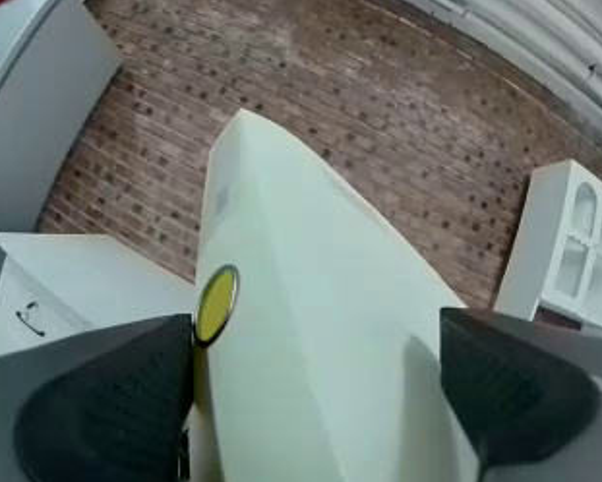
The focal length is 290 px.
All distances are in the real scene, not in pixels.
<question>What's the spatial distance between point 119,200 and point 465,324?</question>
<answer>56.4 inches</answer>
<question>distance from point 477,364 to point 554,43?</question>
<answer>73.9 inches</answer>
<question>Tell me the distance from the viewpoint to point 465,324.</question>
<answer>2.9 inches</answer>
